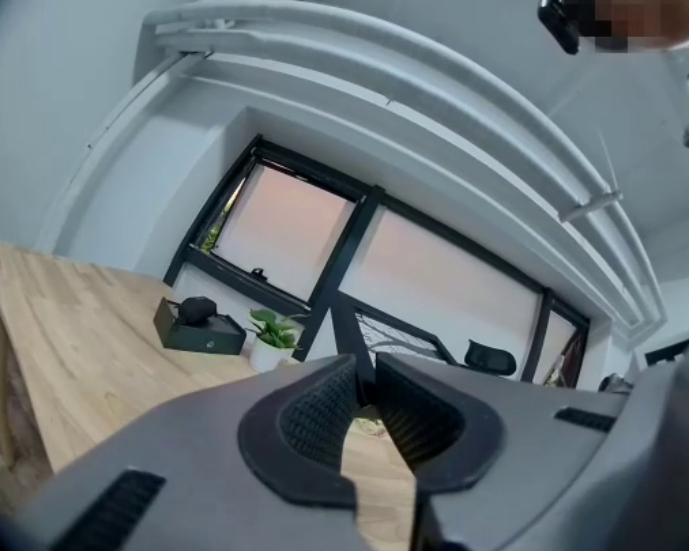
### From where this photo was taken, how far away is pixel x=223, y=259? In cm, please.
~125 cm

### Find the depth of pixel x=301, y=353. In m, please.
~1.05 m

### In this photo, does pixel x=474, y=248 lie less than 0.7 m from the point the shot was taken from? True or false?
False

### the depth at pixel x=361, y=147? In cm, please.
~96 cm

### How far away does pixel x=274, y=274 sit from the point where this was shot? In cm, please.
~127 cm

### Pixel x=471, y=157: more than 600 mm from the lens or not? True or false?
True

